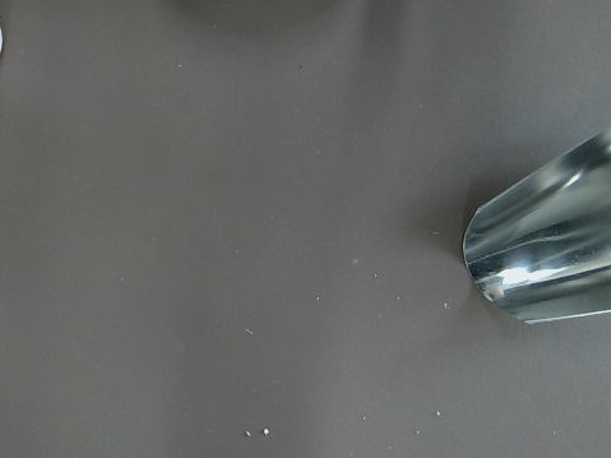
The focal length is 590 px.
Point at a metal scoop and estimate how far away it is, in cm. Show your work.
Pixel: (573, 244)
Endpoints: (557, 157), (580, 316)
Size in pixels = sqrt((580 - 557)**2 + (316 - 157)**2) = 161 px
Actual size ~ 9.0 cm
Depth = focal length * actual size / size in pixels = 590 * 9.0 / 161 = 33.0 cm
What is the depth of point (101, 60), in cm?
38.8
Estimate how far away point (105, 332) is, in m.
0.375
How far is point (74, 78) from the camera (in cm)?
39.0
